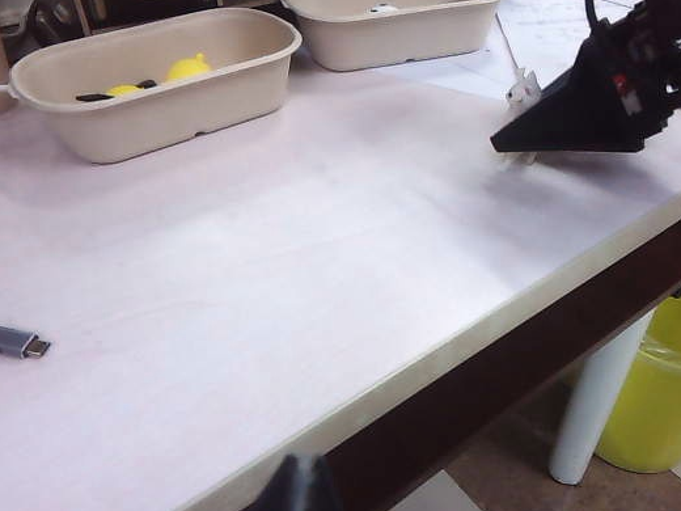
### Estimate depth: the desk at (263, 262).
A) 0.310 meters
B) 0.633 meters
A

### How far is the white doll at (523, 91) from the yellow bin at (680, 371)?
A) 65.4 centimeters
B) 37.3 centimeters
A

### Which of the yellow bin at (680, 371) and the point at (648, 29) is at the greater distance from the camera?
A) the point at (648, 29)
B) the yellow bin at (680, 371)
B

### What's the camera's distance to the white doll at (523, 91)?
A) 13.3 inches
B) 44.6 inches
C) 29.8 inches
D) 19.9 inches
A

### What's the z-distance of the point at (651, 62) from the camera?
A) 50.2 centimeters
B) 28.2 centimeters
B

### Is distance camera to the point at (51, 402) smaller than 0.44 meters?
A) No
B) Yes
B

